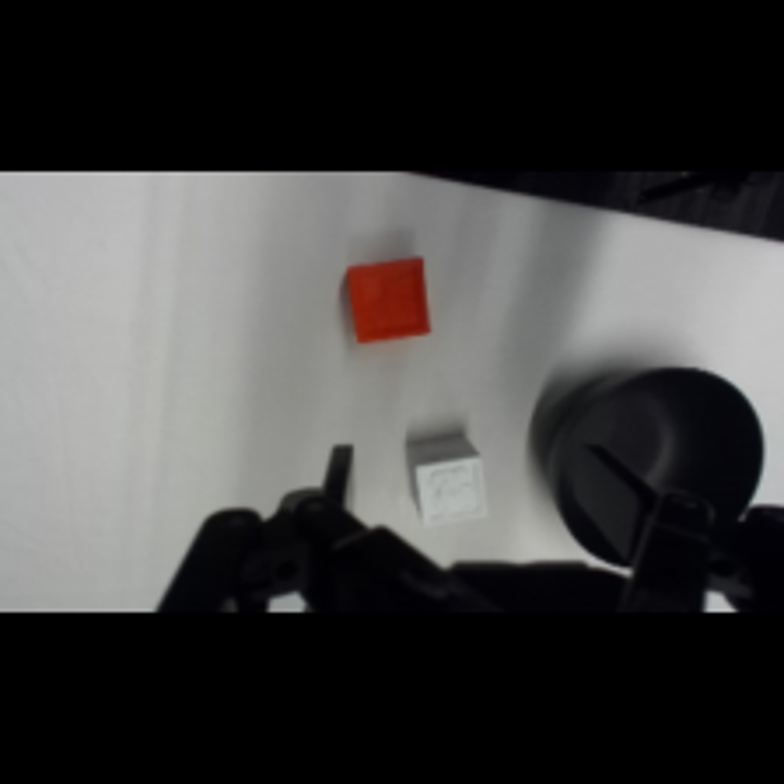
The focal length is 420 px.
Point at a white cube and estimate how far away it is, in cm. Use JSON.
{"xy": [449, 488], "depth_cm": 34.9}
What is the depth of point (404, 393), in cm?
37.8
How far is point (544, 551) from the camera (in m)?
0.424
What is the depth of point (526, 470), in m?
0.404
